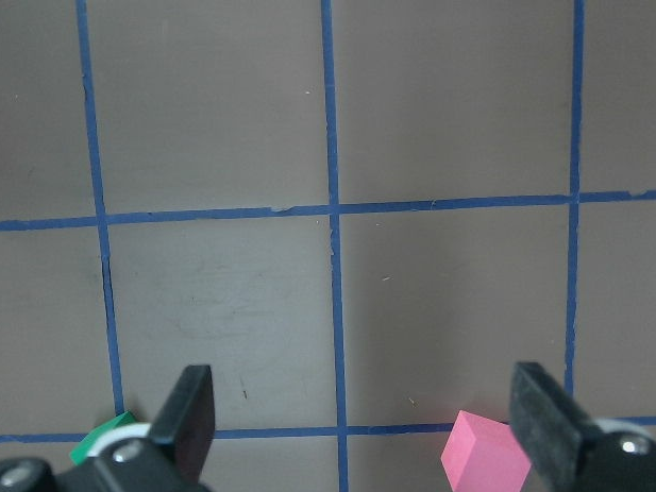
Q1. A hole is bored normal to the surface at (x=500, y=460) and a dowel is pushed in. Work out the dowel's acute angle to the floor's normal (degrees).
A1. ~3 deg

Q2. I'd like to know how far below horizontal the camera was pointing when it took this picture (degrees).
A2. ~83 deg

